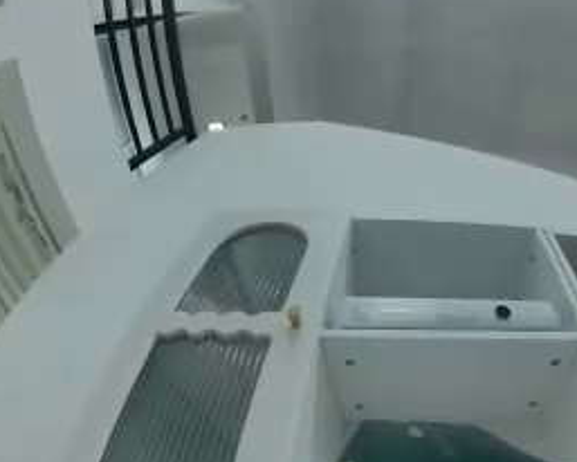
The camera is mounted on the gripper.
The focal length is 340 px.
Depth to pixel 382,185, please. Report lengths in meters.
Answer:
1.43
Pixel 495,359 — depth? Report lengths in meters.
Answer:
0.38
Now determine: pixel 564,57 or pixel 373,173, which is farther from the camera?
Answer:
pixel 564,57
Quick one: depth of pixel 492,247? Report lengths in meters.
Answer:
0.62
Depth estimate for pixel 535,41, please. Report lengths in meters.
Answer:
2.41
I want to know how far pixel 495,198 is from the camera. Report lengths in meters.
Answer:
1.23
